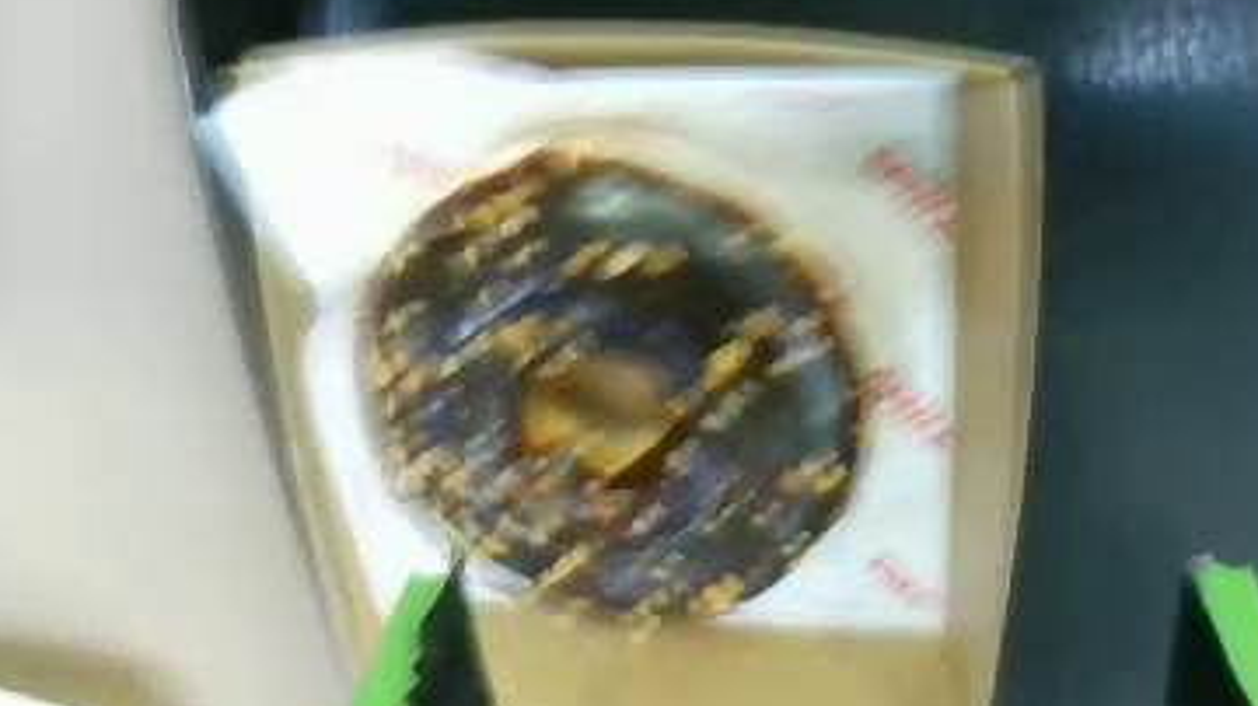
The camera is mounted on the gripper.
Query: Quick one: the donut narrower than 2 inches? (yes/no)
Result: No
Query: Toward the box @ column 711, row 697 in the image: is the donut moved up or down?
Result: Down
